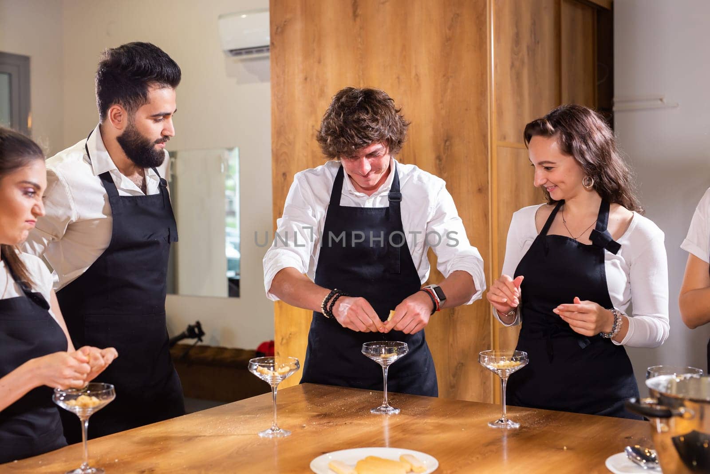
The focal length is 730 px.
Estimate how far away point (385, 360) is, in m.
2.045
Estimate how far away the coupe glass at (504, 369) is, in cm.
188.2
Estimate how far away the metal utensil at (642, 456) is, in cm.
149.2
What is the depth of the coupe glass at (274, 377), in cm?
185.4
